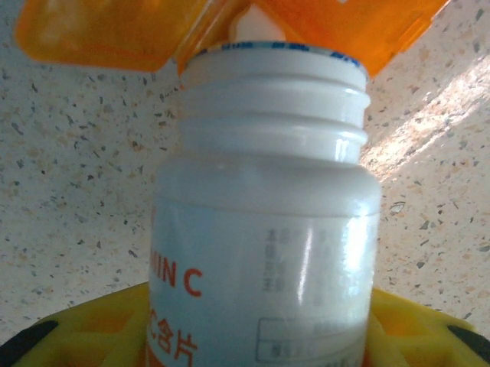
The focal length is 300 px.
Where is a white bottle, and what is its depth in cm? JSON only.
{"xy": [266, 209], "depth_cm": 4.5}
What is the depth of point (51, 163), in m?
0.109
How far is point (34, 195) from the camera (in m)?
0.116
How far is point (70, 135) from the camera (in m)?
0.105
